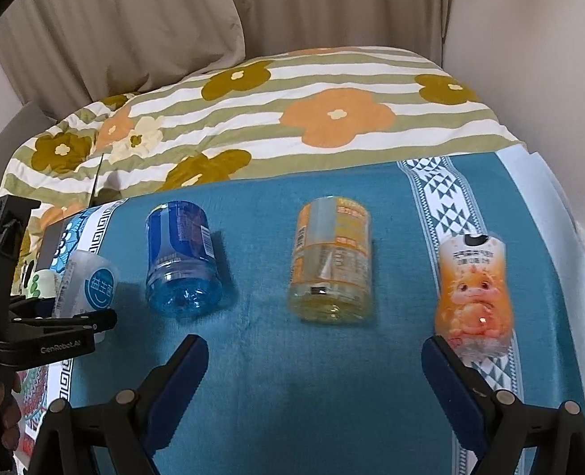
Input: The surface at (298, 126) — depth?
Output: Close to 0.601 meters.
Input: How far does the surface at (538, 245) lie from the point of view of this shot?
Output: Around 0.194 meters.
Input: What's the camera's distance to the surface at (334, 73)?
Output: Around 0.731 meters.
